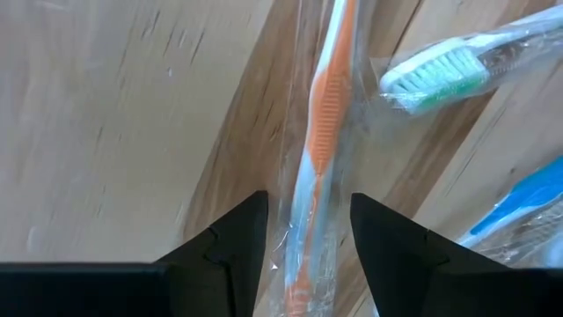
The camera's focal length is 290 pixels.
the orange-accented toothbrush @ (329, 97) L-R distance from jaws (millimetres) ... 4 right
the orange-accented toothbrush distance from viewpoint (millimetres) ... 87
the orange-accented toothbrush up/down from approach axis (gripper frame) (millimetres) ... 44 up
